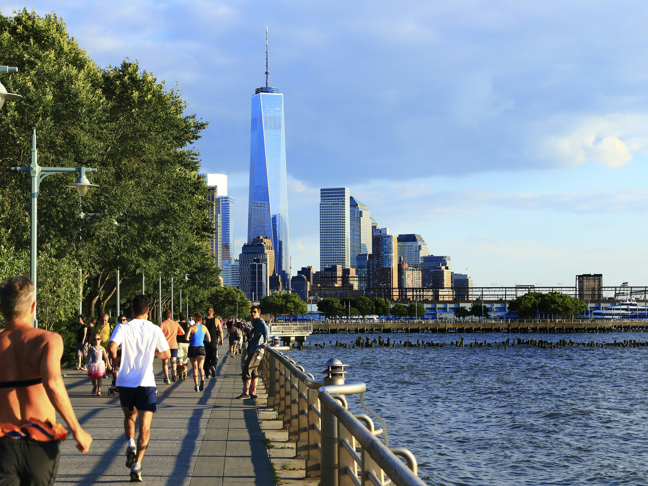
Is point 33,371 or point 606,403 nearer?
point 33,371

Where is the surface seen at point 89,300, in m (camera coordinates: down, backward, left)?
(3.76, -44.55, 15.35)

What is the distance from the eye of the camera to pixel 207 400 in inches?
618

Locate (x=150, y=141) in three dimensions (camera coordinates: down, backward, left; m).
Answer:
(-4.82, -32.29, 8.20)

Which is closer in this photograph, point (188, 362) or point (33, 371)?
point (33, 371)

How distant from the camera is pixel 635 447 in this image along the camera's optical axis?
73.5ft

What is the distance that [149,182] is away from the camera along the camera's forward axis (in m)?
31.8

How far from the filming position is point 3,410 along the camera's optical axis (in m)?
4.15

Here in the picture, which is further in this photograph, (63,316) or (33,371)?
(63,316)

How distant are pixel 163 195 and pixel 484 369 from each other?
3584cm

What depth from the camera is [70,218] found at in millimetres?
27023

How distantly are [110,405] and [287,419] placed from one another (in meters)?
4.72

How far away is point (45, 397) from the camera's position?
167 inches

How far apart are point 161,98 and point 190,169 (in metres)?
6.29

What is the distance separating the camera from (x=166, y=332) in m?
13.8

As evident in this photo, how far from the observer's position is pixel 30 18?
3157cm

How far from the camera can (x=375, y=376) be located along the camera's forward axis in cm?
4950

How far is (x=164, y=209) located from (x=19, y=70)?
26.4 ft

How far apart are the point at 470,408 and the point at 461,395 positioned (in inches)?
211

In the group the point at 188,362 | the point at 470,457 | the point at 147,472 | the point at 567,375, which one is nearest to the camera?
the point at 147,472

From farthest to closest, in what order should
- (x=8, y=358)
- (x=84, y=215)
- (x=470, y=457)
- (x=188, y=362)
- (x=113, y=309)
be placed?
1. (x=113, y=309)
2. (x=188, y=362)
3. (x=84, y=215)
4. (x=470, y=457)
5. (x=8, y=358)

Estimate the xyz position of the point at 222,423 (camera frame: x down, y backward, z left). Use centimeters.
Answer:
(320, -1210, 181)

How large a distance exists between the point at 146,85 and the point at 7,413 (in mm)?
33201
